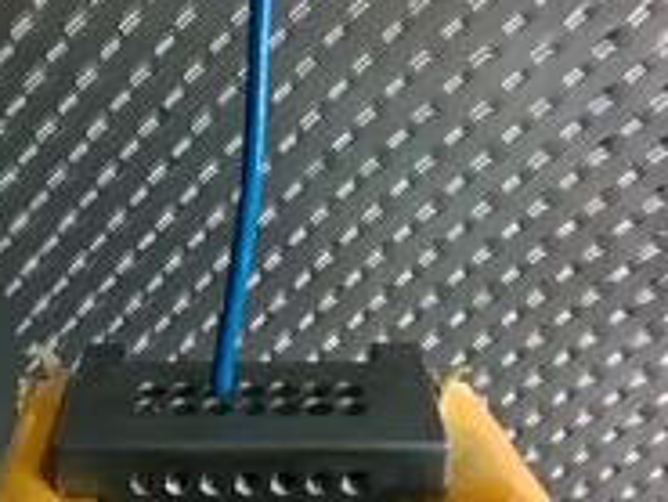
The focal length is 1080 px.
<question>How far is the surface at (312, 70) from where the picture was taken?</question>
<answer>approx. 15.2 inches</answer>
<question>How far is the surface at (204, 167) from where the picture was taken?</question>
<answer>approx. 16.0 inches</answer>
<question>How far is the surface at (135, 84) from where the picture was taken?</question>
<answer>approx. 15.4 inches</answer>
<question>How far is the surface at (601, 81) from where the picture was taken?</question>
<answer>approx. 15.2 inches</answer>
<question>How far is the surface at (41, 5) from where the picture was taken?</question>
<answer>approx. 14.8 inches</answer>
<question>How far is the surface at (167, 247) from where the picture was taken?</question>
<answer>approx. 16.7 inches</answer>
